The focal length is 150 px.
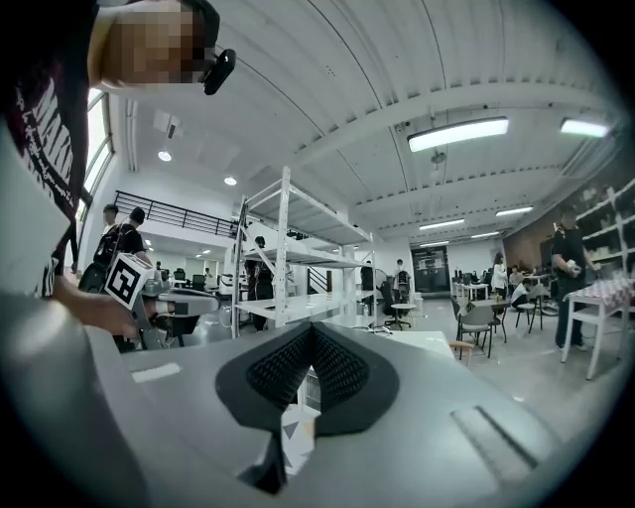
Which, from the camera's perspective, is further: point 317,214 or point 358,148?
point 358,148

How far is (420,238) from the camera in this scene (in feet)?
15.934

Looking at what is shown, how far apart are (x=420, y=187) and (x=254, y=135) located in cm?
300.6

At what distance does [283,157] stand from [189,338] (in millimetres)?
2929

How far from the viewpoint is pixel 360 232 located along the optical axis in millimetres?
2075

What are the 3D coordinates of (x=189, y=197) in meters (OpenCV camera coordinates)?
(-5.257, -2.133, 4.862)

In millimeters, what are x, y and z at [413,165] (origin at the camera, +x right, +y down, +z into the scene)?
(1546, -1362, 1977)

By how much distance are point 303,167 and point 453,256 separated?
5.703 m

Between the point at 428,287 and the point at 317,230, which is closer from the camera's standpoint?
the point at 317,230

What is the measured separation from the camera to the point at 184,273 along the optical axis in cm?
435.1

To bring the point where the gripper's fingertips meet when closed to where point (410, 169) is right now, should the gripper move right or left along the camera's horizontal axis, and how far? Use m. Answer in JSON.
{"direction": "right", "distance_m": 1.556}

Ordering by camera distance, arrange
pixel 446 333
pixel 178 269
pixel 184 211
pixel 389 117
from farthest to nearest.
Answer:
pixel 184 211
pixel 178 269
pixel 446 333
pixel 389 117

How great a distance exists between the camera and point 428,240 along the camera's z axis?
4.681 metres

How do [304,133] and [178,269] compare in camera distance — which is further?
[178,269]

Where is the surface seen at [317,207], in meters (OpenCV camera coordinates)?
(0.008, -0.363, 1.266)

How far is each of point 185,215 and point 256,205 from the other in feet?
20.113

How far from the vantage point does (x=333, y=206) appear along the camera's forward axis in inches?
116.84

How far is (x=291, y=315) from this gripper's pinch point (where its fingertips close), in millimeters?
810

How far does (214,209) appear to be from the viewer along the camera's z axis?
5.814 m

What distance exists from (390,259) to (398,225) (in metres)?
1.274

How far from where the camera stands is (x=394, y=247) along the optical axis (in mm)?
5175

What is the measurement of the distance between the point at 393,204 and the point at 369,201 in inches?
21.76

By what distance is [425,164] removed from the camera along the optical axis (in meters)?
1.905

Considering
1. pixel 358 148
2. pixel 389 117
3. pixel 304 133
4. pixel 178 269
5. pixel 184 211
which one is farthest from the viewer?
pixel 184 211

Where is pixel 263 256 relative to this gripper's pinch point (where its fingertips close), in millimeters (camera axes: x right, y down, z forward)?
(-347, -9, 849)

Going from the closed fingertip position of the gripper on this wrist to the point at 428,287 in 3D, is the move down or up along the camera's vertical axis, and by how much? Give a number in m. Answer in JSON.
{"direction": "down", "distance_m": 1.333}

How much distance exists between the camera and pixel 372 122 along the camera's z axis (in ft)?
4.080
